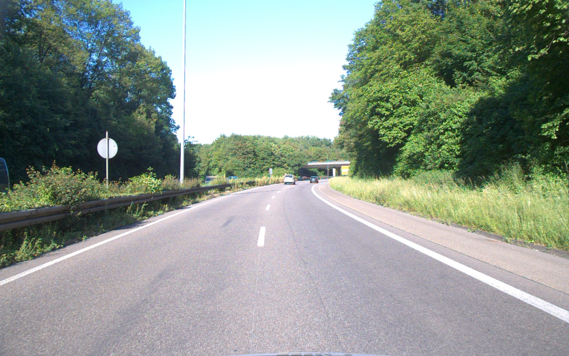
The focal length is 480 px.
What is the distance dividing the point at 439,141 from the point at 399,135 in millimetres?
7753

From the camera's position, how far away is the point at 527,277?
773 cm

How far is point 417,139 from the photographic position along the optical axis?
1321 inches

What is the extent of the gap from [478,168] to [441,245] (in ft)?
45.4

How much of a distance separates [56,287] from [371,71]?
4104cm

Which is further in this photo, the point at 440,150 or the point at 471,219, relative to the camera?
the point at 440,150

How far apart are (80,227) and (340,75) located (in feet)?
174

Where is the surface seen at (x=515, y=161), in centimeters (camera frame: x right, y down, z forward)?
(989, -55, 2090)

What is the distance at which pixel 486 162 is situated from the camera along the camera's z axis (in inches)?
909

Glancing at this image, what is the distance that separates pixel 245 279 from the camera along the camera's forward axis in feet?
23.8

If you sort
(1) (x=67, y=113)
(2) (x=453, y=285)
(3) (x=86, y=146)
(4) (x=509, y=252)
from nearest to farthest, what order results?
(2) (x=453, y=285) < (4) (x=509, y=252) < (1) (x=67, y=113) < (3) (x=86, y=146)

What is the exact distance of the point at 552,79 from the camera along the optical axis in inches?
696

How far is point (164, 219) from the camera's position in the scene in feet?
54.3

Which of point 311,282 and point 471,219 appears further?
point 471,219

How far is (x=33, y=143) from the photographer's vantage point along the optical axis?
42.4 metres

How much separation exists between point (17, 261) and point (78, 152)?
4365 centimetres

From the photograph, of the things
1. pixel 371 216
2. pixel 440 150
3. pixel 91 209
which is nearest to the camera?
pixel 91 209

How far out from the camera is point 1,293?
617 cm

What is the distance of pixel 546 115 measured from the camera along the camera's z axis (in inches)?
668

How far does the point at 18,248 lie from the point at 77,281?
284cm

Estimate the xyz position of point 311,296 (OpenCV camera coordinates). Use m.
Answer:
(0.29, 1.53, 6.30)

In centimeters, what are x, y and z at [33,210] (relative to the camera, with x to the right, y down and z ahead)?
(-515, 68, 961)

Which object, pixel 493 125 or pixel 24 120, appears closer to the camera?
pixel 493 125
